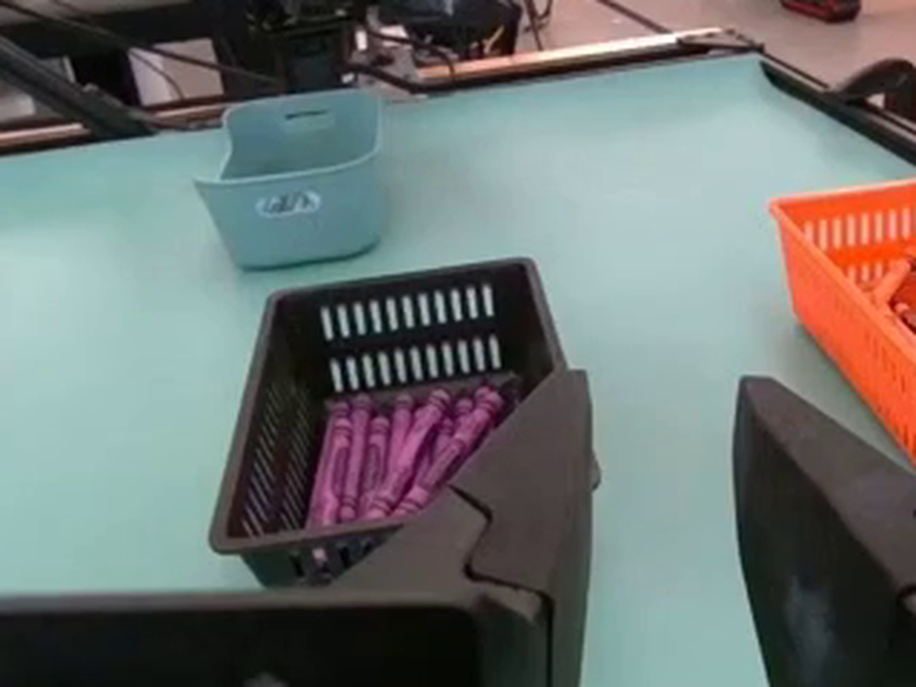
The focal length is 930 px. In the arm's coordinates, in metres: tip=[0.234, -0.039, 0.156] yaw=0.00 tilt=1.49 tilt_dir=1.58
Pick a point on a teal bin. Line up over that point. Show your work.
Teal bin: pixel (293, 198)
Spot straight below the gripper: below the picture
Offset right in the picture ≈ -0.178 m
Offset up in the picture ≈ 0.391 m
Picture right, in the arm's axes = (cos(yaw), sin(yaw)) = (cos(0.00), sin(0.00)) = (1.000, 0.000)
Picture up, in the arm's axes = (-sin(yaw), cos(yaw)) = (0.000, 1.000)
Move = offset right * picture right + offset up * picture up = -0.178 * (1.000, 0.000) + 0.391 * (0.000, 1.000) = (-0.178, 0.391) m
Target = tip + move = (0.234, -0.039) + (-0.178, 0.391) = (0.056, 0.352) m
Length of the move = sqrt((-0.178)^2 + 0.391^2) = 0.430 m
Already lined up (within 0.02 m)? 0.430 >= 0.02, so no
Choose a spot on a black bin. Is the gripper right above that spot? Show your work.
Black bin: pixel (413, 330)
Spot straight below the gripper: below the picture
Offset right in the picture ≈ -0.091 m
Offset up in the picture ≈ 0.260 m
Picture right, in the arm's axes = (cos(yaw), sin(yaw)) = (cos(0.00), sin(0.00)) = (1.000, 0.000)
Picture up, in the arm's axes = (-sin(yaw), cos(yaw)) = (0.000, 1.000)
Move = offset right * picture right + offset up * picture up = -0.091 * (1.000, 0.000) + 0.260 * (0.000, 1.000) = (-0.091, 0.260) m
Target = tip + move = (0.234, -0.039) + (-0.091, 0.260) = (0.143, 0.221) m
Length of the move = sqrt((-0.091)^2 + 0.260^2) = 0.275 m
Lined up (within 0.02 m)? 0.275 >= 0.02, so no
